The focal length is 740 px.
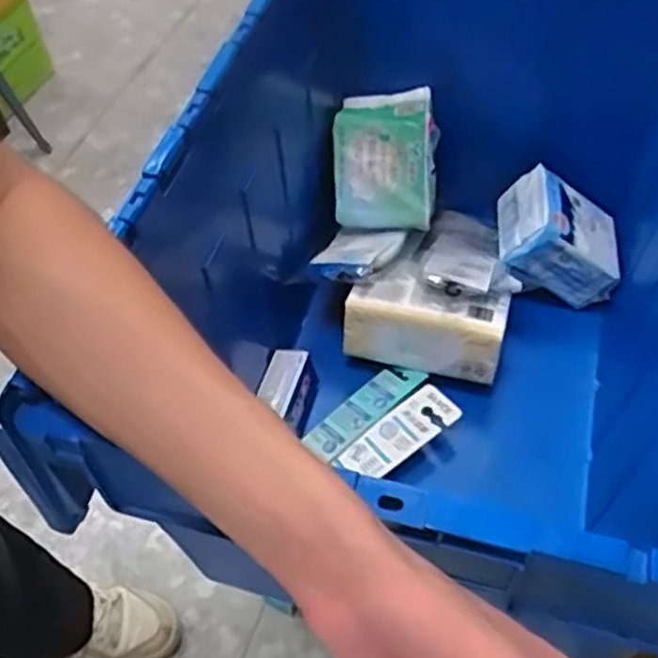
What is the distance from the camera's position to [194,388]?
0.33 metres

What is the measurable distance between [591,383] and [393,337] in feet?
0.72

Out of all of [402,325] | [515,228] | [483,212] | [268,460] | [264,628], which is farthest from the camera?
[264,628]

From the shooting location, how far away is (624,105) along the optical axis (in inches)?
27.99

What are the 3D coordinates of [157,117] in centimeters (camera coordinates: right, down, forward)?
(-39.1, -48.3, 169.8)

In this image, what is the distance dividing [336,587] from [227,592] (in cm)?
80.8

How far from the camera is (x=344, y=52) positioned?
0.85m

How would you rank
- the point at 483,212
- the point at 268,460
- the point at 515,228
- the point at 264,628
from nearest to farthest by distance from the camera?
the point at 268,460, the point at 515,228, the point at 483,212, the point at 264,628

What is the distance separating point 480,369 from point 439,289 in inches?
3.46

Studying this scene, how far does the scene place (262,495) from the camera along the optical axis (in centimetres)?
31.7

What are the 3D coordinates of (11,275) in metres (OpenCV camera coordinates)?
(-0.146, -0.025, 0.342)

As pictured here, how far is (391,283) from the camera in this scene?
739mm

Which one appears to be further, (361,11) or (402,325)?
(361,11)

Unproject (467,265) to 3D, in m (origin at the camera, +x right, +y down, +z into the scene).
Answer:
(0.138, -0.063, 0.736)

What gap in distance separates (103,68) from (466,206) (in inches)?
49.02

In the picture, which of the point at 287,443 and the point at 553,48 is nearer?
the point at 287,443

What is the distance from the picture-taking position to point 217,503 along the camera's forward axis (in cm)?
32.7

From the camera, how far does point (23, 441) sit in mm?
386

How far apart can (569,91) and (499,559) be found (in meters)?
0.55

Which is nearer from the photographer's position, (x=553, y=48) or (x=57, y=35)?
(x=553, y=48)

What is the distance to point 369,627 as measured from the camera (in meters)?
0.29

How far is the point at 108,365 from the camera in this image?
1.102 ft

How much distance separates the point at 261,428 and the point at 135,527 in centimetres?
86.1
